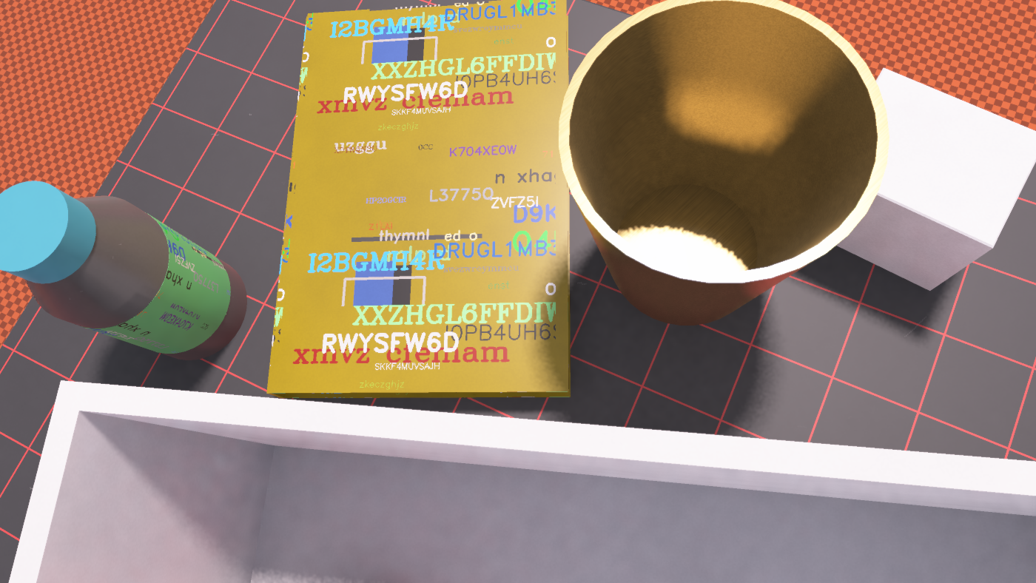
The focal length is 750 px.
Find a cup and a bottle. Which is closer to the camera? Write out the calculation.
Cup: pixel (719, 151), depth ≈ 28.6 cm
Bottle: pixel (119, 271), depth ≈ 25.0 cm
Compare the depths: 25.0 < 28.6
Closer to the camera: bottle
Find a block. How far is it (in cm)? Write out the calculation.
Pixel: (940, 183)
Edge pixels: (892, 272), (963, 101)
Apparent size = √((963 - 892)² + (272 - 101)²) = 185 px
Actual size ≈ 6.6 cm
Distance = focal length × actual size / apparent size = 750 × 6.6 / 185 = 26.8 cm
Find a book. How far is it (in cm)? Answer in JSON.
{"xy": [428, 206], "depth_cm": 31.2}
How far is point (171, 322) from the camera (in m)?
0.282
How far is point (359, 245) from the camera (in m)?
0.311
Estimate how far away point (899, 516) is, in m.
0.269
